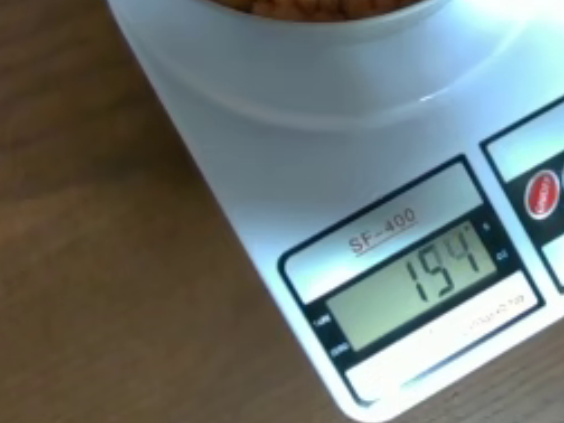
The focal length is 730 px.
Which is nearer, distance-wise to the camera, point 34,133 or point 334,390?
point 334,390

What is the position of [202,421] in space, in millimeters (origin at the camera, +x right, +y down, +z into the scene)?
(-25, 69, 248)

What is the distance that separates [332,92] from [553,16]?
0.080 metres

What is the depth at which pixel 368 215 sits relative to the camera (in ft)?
0.742

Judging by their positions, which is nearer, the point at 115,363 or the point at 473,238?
the point at 473,238

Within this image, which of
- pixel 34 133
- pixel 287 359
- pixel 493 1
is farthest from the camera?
pixel 34 133

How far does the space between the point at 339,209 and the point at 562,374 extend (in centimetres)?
9.4

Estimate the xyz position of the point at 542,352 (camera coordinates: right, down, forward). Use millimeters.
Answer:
(87, 48, 233)

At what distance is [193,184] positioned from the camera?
0.847 ft

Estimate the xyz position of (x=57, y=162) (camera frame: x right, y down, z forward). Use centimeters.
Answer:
(-7.2, -1.6, 26.6)

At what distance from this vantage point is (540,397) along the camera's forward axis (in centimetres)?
23.1

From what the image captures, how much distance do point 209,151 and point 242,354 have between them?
0.223 ft

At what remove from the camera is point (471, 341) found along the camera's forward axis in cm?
22.3

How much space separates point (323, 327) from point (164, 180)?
76 mm

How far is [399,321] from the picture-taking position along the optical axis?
22.5cm

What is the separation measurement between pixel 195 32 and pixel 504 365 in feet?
0.463

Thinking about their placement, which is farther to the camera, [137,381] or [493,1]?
[137,381]

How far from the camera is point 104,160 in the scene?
264mm

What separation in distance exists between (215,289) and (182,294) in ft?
0.036

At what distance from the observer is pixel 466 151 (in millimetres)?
224

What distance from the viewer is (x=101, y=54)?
26.8cm

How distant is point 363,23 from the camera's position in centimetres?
17.2

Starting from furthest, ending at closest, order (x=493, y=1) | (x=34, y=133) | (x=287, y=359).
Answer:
(x=34, y=133) > (x=287, y=359) > (x=493, y=1)
